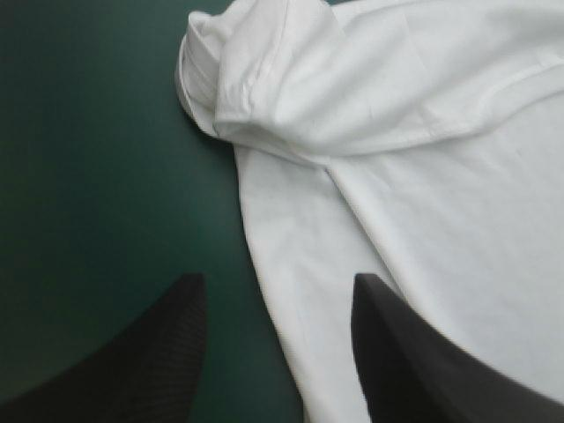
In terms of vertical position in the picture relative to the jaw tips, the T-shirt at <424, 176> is further up.
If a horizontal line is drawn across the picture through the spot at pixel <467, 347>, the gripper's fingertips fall above it.
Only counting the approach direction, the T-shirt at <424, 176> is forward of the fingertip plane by 7.3 in.
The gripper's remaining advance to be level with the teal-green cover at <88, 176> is 6.3 in.
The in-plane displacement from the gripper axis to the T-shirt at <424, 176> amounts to 4.0 in right and 1.1 in down.
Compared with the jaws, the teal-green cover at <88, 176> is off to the left.
